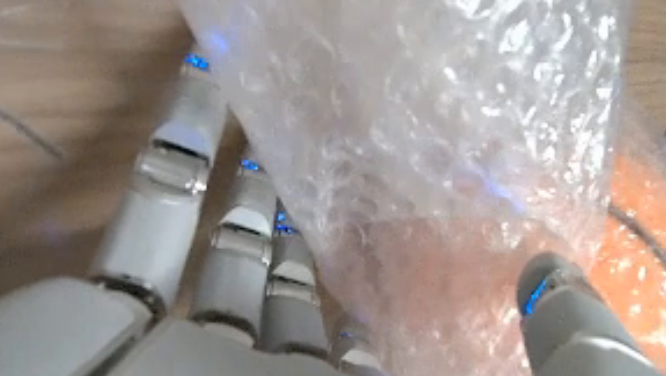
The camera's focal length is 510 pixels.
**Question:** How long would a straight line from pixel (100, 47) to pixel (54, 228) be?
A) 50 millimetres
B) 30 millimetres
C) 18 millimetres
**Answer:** A

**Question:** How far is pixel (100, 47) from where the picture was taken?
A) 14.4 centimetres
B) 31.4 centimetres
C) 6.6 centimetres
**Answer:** A

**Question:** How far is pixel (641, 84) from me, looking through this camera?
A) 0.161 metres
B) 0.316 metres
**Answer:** B

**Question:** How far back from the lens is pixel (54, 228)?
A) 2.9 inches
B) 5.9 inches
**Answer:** B

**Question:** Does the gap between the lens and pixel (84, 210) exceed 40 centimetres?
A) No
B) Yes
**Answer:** A

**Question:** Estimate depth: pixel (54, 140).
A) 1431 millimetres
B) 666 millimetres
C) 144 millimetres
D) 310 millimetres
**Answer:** C

